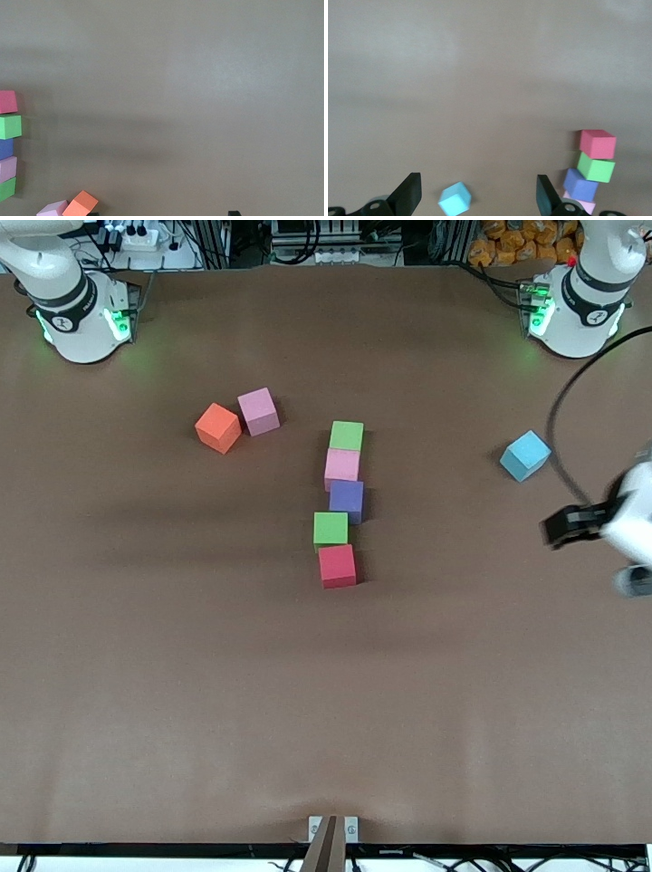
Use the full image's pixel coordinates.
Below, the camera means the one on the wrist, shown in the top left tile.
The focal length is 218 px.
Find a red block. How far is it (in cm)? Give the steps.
Location: (6, 101)
Edges: (8, 90), (8, 112)
Span in pixels = 112 - 90 = 22 px
Physical span ≈ 6.2 cm
Depth = focal length × physical span / span in pixels = 218 × 6.2 / 22 = 61.4 cm
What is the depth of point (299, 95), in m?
0.578
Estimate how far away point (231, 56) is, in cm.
56.8
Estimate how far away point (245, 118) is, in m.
0.599
